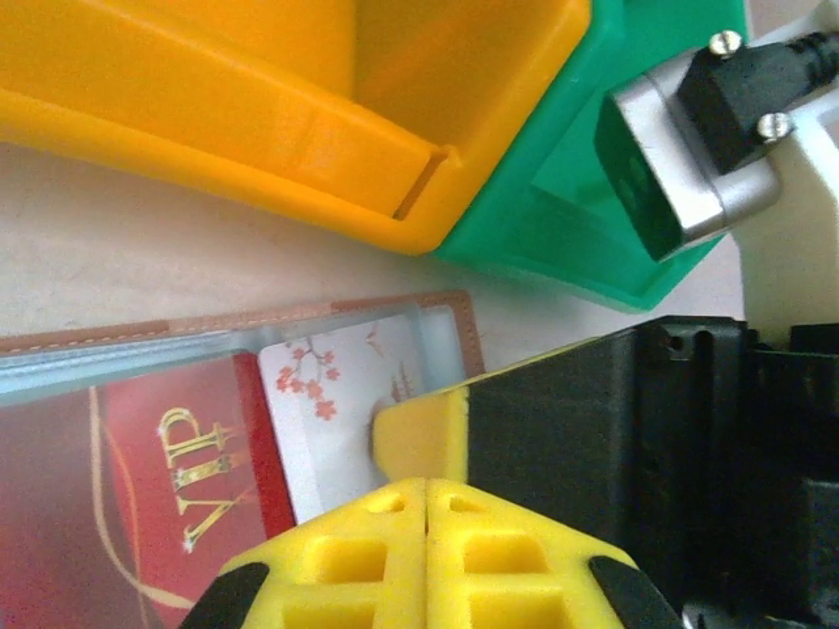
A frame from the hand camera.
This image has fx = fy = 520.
1. In Hebrew reading order, which of the red VIP card at x=155, y=468 or the pale blossom card at x=328, y=379 would be read last?
the red VIP card
2. Would sliding the red VIP card at x=155, y=468 rightward in the image start closing the horizontal gap to the pale blossom card at x=328, y=379?
yes
